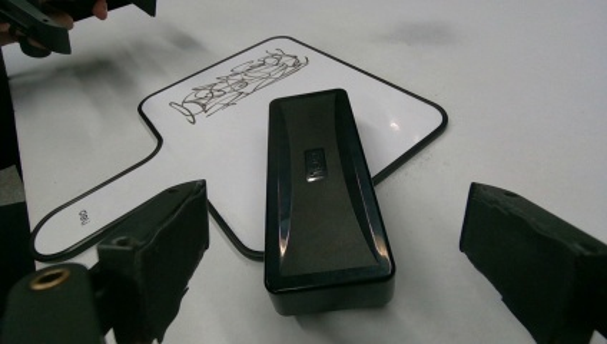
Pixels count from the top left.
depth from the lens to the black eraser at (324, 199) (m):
0.138
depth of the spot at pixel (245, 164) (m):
0.201
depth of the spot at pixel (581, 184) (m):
0.161
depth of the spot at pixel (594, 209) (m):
0.151
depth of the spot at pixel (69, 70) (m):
0.352
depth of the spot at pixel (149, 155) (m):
0.221
